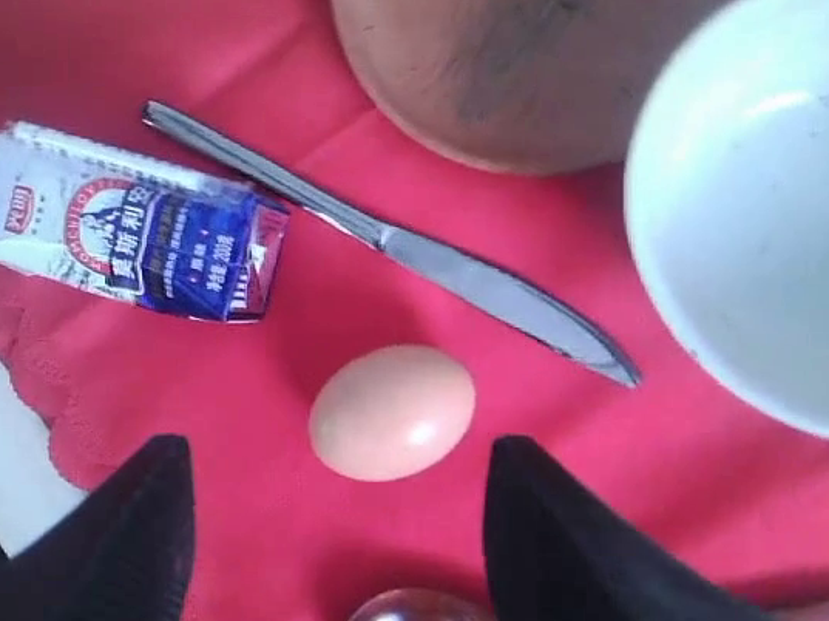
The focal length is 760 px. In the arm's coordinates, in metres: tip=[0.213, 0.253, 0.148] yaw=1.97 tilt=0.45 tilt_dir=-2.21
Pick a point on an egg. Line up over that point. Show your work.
Egg: pixel (395, 408)
Going straight down, the gripper lands at: (426, 396)
Error right in the picture ≈ -0.009 m
Error up in the picture ≈ -0.004 m
Picture right, in the arm's axes = (cos(yaw), sin(yaw)) = (cos(1.97), sin(1.97)) = (-0.389, 0.921)
Picture up, in the arm's axes = (-sin(yaw), cos(yaw)) = (-0.921, -0.389)
Move = error right × picture right + error up × picture up = -0.009 × (-0.389, 0.921) + (-0.004) × (-0.921, -0.389) = (0.007, -0.007) m
Goal = tip + move = (0.213, 0.253) + (0.007, -0.007) = (0.220, 0.246) m
Distance to move = √(0.007² + (-0.007)²) = 0.010 m
Lined up to begin with (within 0.02 m)? 0.010 < 0.02, so yes
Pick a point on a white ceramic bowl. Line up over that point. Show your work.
White ceramic bowl: pixel (729, 201)
Going straight down, the gripper lands at: (426, 396)
Error right in the picture ≈ 0.097 m
Error up in the picture ≈ 0.067 m
Picture right, in the arm's axes = (cos(yaw), sin(yaw)) = (cos(1.97), sin(1.97)) = (-0.389, 0.921)
Picture up, in the arm's axes = (-sin(yaw), cos(yaw)) = (-0.921, -0.389)
Move = error right × picture right + error up × picture up = 0.097 × (-0.389, 0.921) + 0.067 × (-0.921, -0.389) = (-0.099, 0.063) m
Goal = tip + move = (0.213, 0.253) + (-0.099, 0.063) = (0.114, 0.316) m
Distance to move = √((-0.099)² + 0.063²) = 0.117 m
Lined up to begin with (within 0.02 m)? 0.117 ≥ 0.02, so no
